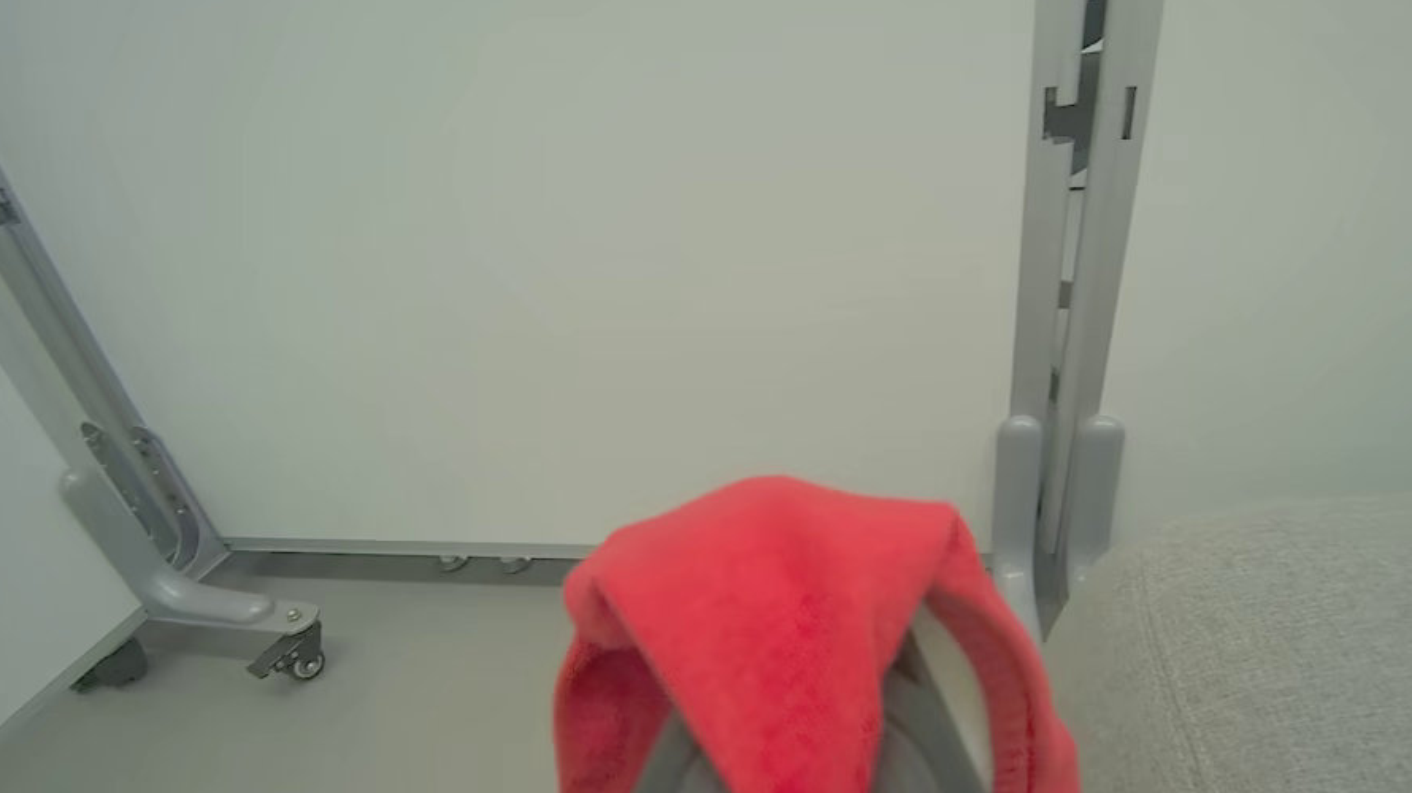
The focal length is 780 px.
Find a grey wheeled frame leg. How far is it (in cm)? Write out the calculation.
Location: (186, 603)
Edge pixels: (70, 508), (321, 666)
Size in pixels = sqrt((321 - 70)^2 + (666 - 508)^2) = 297 px
True size ≈ 29.2 cm
Depth = focal length * true size / size in pixels = 780 * 29.2 / 297 = 76.7 cm
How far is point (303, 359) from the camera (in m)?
0.79
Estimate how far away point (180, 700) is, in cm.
84.4
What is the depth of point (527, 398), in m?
0.77
